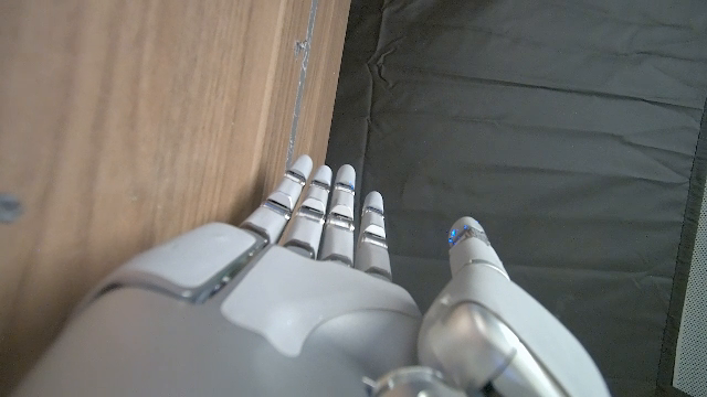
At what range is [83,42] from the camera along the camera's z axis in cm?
6.3

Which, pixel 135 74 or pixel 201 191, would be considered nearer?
pixel 135 74

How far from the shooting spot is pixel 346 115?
0.556 metres

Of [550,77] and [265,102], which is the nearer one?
[265,102]

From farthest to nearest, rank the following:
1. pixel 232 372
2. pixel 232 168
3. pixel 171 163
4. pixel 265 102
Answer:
pixel 265 102 > pixel 232 168 > pixel 171 163 > pixel 232 372

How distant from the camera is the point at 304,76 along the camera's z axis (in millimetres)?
265

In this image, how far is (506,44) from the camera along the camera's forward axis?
0.556 metres

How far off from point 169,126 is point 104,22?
1.30 inches

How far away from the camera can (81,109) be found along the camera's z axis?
0.065 m

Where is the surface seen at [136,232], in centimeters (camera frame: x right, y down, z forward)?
(-7.9, 0.8, 8.8)

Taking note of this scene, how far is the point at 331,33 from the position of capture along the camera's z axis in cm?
38.1

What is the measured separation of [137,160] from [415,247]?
1.678 ft

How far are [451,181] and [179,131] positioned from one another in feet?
1.726

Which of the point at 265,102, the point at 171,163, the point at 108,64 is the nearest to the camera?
the point at 108,64

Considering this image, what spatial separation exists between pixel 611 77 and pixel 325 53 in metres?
0.659

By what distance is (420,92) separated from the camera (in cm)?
55.2

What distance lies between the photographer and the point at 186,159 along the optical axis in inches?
4.20

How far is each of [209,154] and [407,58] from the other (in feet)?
1.815

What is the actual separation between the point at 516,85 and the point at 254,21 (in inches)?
23.74

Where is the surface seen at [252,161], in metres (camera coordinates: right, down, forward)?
(-0.074, -0.030, 0.173)

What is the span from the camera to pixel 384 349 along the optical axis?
62 mm

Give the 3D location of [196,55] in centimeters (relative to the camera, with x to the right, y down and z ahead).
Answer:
(-6.8, -5.9, 10.3)

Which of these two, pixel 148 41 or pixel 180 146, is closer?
pixel 148 41
